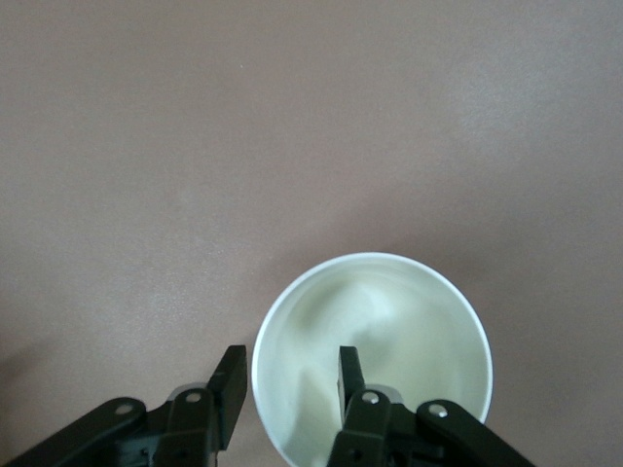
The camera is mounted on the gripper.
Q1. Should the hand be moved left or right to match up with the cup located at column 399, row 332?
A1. right

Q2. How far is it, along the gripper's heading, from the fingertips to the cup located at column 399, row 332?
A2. 2.5 cm

